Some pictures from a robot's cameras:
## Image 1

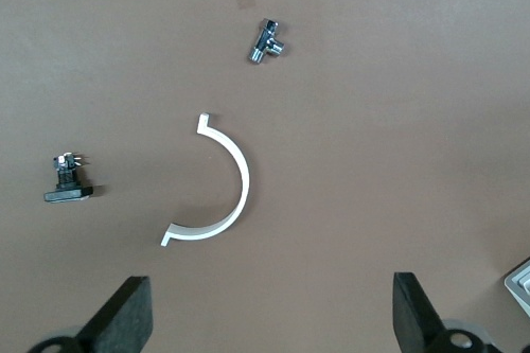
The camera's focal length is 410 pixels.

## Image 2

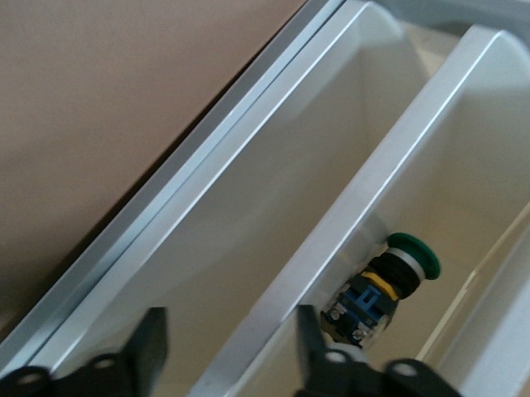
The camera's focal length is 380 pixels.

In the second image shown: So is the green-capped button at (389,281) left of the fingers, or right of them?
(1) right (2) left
(1)
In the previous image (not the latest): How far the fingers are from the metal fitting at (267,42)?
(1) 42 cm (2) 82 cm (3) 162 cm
(1)
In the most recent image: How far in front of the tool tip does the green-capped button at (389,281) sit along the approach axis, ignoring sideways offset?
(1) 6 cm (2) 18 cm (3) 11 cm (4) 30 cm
(1)
